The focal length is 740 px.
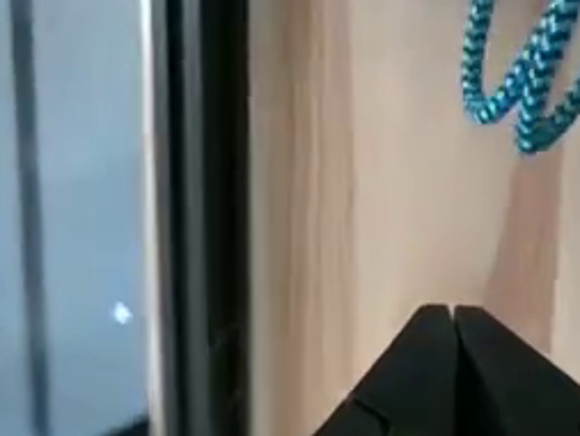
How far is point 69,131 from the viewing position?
165.2 centimetres

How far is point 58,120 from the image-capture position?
1.669 metres

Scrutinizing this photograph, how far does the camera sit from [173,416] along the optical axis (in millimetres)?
237

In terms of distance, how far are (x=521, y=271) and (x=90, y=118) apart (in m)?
1.516

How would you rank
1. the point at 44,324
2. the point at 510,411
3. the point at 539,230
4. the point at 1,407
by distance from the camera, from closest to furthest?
1. the point at 510,411
2. the point at 539,230
3. the point at 44,324
4. the point at 1,407

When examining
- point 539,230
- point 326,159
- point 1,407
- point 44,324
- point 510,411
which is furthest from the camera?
point 1,407

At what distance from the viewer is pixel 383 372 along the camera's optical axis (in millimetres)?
80

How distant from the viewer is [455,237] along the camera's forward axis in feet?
0.616

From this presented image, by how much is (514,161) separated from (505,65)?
0.076 ft

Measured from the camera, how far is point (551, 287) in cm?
17.4

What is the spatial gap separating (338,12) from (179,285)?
0.092 meters

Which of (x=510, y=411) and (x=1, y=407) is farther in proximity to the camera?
(x=1, y=407)

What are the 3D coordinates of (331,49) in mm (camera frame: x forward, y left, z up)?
(202, -12, 46)

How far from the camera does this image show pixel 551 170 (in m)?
0.170

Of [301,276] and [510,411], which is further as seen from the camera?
[301,276]

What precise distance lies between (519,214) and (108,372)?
62.51 inches

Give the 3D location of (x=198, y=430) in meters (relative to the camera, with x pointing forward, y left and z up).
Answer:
(0.235, 0.027, -0.065)

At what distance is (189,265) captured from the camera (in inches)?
8.85

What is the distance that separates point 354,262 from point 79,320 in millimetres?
1584

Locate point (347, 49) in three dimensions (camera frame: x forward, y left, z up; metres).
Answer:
(0.199, -0.016, 0.045)

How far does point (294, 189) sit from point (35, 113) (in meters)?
1.609

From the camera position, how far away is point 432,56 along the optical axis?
0.185 meters

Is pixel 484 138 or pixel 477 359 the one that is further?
pixel 484 138
